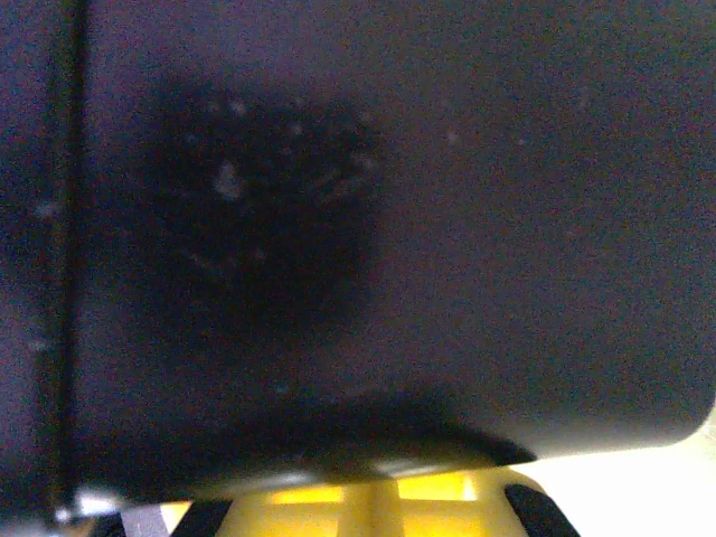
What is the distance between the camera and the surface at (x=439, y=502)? I'd estimate 6.1 cm.
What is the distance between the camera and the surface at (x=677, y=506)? I'd estimate 8.6 cm.
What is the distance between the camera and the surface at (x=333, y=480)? I'd estimate 6.9 cm.
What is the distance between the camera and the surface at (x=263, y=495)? I'd estimate 6.4 cm.
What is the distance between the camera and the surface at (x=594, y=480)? I'd estimate 10.4 cm.
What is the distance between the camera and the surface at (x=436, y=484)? I'd estimate 7.2 cm.
